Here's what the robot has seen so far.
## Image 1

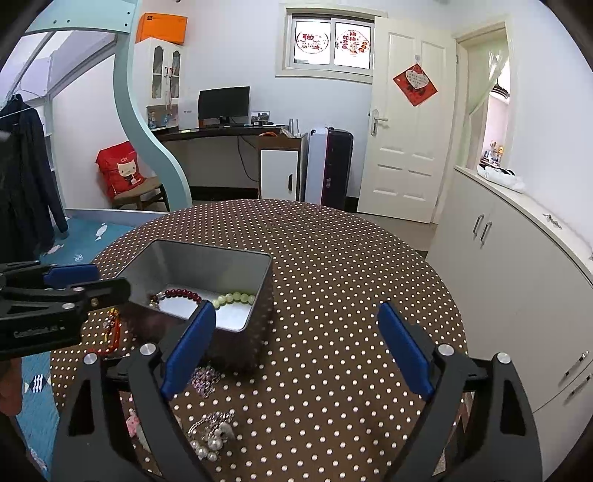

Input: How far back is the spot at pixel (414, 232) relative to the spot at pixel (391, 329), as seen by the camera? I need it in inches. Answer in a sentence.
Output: Relative to the camera, the spot at pixel (414, 232) is deeper than the spot at pixel (391, 329) by 74.5 inches.
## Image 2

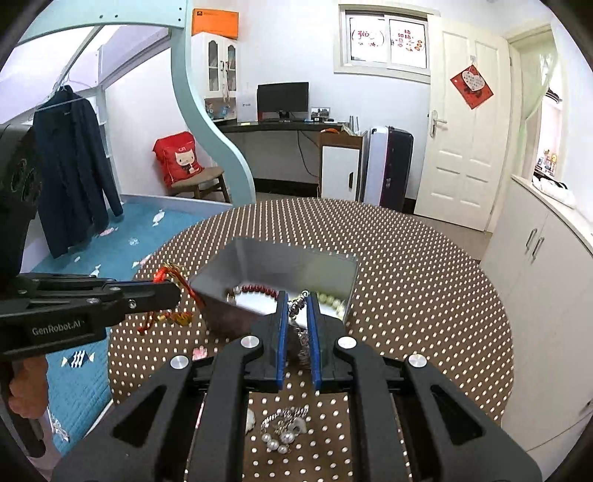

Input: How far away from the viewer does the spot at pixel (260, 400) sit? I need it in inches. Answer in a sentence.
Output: From where the picture was taken, the spot at pixel (260, 400) is about 6.4 inches away.
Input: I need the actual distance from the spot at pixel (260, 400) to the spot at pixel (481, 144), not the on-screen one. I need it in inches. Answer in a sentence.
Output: The real-world distance between the spot at pixel (260, 400) and the spot at pixel (481, 144) is approximately 90.6 inches.
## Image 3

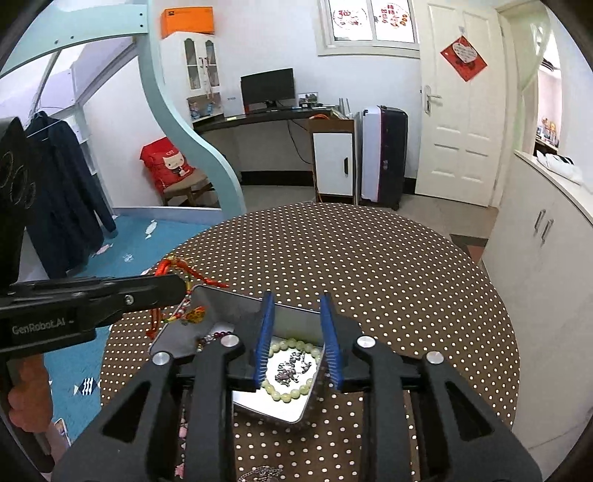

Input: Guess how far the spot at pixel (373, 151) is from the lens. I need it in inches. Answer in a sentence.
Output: From the lens, the spot at pixel (373, 151) is about 58.3 inches away.
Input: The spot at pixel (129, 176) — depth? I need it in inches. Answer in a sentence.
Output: The camera sees the spot at pixel (129, 176) at a depth of 52.9 inches.
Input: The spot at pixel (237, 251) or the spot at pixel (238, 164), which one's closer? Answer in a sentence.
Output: The spot at pixel (238, 164) and the spot at pixel (237, 251) differ in depth, and the closer of them is the spot at pixel (237, 251).
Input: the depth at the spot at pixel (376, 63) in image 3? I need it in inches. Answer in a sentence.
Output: The spot at pixel (376, 63) in image 3 appears at a camera distance of 55.2 inches.
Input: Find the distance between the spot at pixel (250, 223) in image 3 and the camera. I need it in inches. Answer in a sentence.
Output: The distance from the camera to the spot at pixel (250, 223) in image 3 is 17.0 inches.
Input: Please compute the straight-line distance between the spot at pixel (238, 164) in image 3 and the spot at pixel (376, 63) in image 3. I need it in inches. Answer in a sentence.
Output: The direct distance between the spot at pixel (238, 164) in image 3 and the spot at pixel (376, 63) in image 3 works out to 70.4 inches.
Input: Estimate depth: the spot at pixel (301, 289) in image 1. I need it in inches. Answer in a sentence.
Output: Seen from the camera, the spot at pixel (301, 289) in image 1 lies at a depth of 10.7 inches.
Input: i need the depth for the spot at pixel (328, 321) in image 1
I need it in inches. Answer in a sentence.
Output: The scene depth at the spot at pixel (328, 321) in image 1 is 9.1 inches.
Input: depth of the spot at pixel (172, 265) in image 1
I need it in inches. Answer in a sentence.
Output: The photo places the spot at pixel (172, 265) in image 1 at a depth of 9.5 inches.
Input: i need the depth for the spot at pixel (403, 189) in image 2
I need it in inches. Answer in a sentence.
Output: The camera is separated from the spot at pixel (403, 189) in image 2 by 63.0 inches.
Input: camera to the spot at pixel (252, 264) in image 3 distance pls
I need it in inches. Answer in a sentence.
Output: The photo places the spot at pixel (252, 264) in image 3 at a depth of 13.3 inches.
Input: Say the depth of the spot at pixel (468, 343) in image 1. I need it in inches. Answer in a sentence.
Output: The camera is separated from the spot at pixel (468, 343) in image 1 by 28.3 inches.
